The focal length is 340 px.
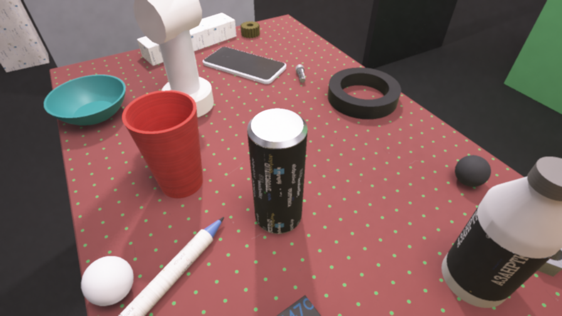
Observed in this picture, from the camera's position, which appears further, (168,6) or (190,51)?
(190,51)

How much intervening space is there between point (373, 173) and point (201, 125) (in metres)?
0.256

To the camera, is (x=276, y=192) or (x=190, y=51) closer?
(x=276, y=192)

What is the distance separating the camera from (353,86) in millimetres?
584

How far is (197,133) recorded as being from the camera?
1.208 ft

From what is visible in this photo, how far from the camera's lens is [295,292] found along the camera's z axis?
0.328m

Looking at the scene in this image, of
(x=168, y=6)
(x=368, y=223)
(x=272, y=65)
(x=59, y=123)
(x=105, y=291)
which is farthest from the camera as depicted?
(x=272, y=65)

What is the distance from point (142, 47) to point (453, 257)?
0.602 metres

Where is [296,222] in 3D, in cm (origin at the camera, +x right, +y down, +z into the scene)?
(1.7, 7.0, 37.0)

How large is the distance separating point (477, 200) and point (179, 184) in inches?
13.76

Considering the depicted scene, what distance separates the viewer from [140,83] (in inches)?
23.31

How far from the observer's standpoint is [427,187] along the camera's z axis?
1.384 feet

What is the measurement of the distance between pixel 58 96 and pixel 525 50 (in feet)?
6.350

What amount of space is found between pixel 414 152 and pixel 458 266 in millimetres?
189

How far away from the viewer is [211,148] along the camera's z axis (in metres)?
0.472

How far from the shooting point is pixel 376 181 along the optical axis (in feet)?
1.406

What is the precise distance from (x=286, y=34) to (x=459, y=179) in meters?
0.473

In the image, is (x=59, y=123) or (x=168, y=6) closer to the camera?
(x=168, y=6)

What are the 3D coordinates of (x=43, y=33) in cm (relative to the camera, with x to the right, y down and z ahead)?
(-53.3, -27.9, 76.8)

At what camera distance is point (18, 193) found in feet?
4.181

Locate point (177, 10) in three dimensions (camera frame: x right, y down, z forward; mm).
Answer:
(-127, -180, 418)

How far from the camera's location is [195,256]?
0.343 meters

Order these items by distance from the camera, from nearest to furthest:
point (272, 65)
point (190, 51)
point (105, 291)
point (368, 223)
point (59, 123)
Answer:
point (105, 291) → point (368, 223) → point (190, 51) → point (59, 123) → point (272, 65)
